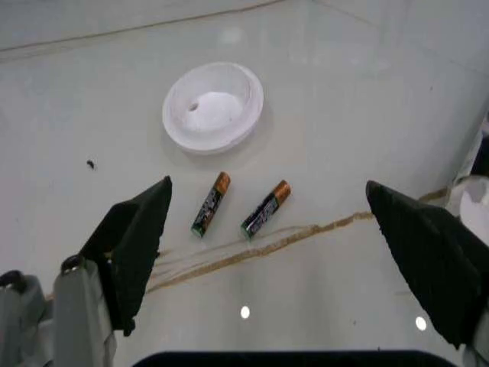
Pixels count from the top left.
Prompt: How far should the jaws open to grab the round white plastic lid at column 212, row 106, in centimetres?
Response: Just about 8.5 centimetres.

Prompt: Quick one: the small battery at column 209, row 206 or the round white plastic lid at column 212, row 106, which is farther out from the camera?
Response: I think the round white plastic lid.

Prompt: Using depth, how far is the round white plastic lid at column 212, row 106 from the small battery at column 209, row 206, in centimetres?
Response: 8.7 centimetres or so.

